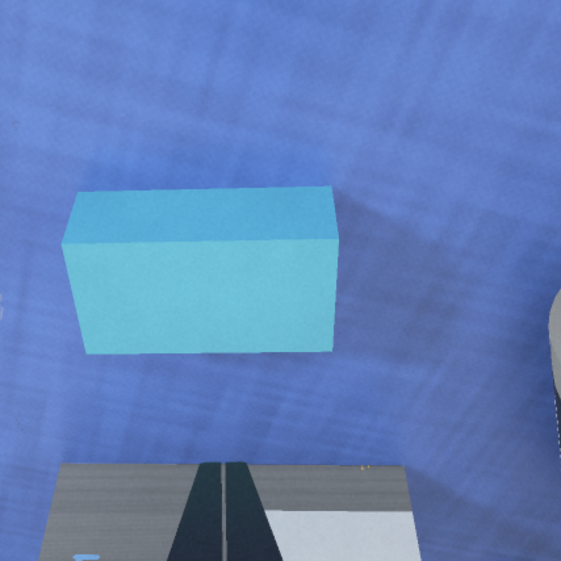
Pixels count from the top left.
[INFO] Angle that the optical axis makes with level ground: 49°
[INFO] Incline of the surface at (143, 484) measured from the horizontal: 90°
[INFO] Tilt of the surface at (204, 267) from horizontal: 0°
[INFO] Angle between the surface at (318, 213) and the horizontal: 90°
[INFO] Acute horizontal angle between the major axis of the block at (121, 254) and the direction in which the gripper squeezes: 2°
